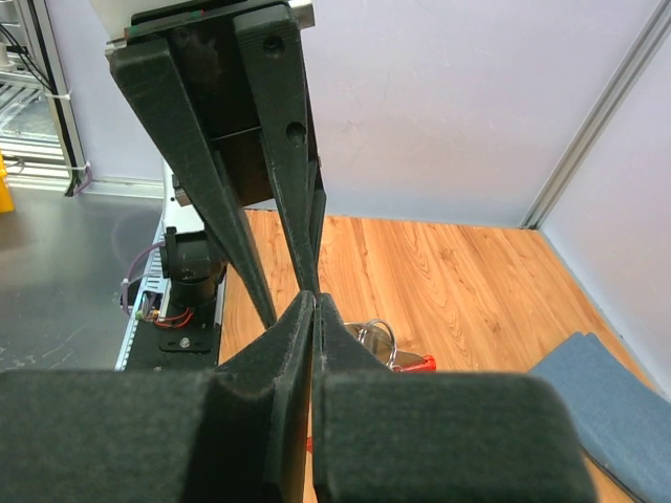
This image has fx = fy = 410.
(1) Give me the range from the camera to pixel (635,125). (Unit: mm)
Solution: Pixel (635,125) sits about 763 mm away.
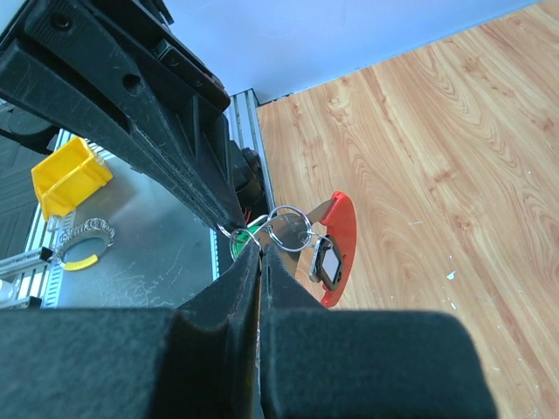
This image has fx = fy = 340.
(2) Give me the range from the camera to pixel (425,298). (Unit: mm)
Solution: Pixel (425,298) sits about 465 mm away.
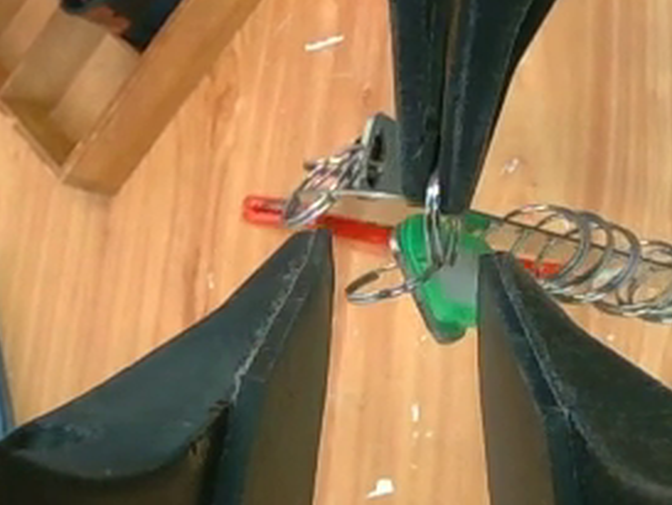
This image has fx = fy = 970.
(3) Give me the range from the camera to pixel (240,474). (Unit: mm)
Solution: Pixel (240,474) sits about 79 mm away.
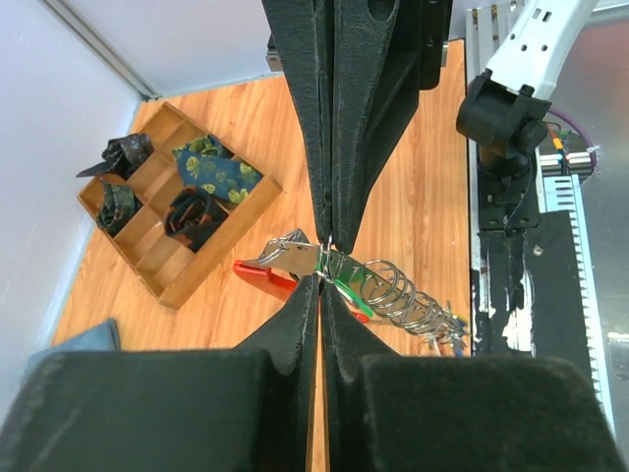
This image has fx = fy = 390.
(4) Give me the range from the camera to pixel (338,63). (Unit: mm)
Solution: Pixel (338,63) sits about 118 mm away.
